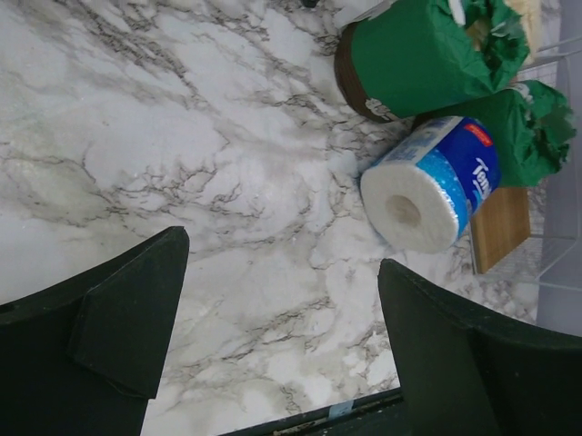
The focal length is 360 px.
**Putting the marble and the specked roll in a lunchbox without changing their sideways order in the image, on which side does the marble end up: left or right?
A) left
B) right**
A

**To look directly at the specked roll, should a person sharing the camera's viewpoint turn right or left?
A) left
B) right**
B

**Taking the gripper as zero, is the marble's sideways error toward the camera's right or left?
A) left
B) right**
A

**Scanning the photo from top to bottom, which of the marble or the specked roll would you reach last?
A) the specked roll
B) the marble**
A

